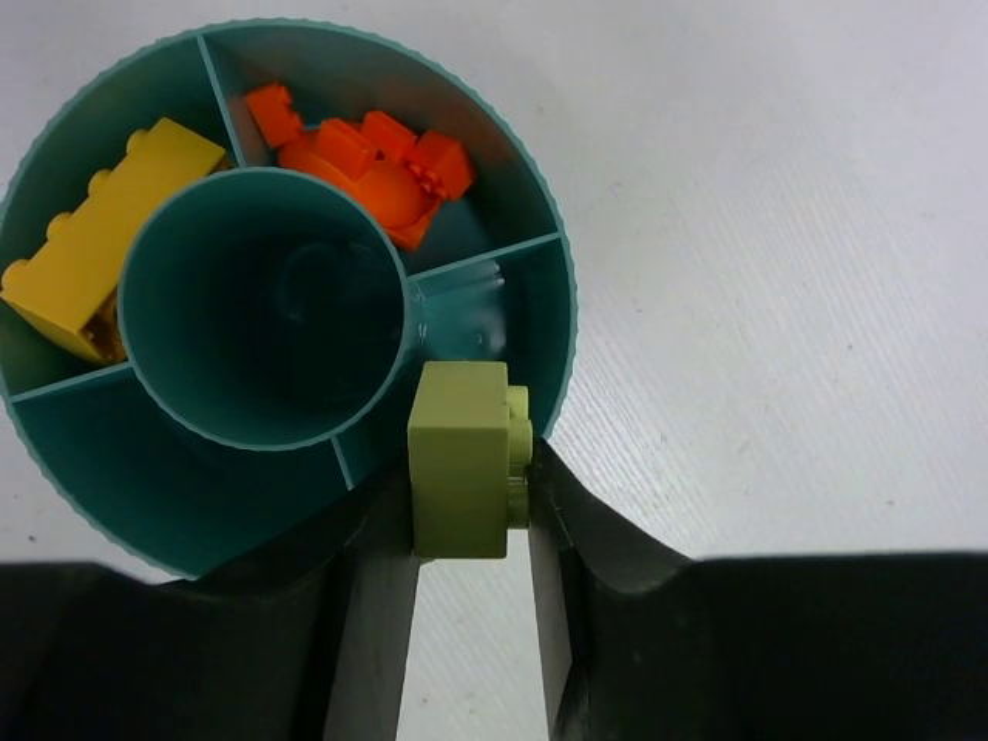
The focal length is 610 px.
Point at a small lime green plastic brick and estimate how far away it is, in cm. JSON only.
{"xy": [460, 454], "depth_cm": 12.3}
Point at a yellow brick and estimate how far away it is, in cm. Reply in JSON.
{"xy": [101, 232], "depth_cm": 15.1}
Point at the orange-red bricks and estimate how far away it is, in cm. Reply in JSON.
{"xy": [372, 155], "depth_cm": 18.1}
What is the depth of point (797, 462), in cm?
27.5
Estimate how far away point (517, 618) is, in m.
0.266
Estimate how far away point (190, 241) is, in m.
0.146
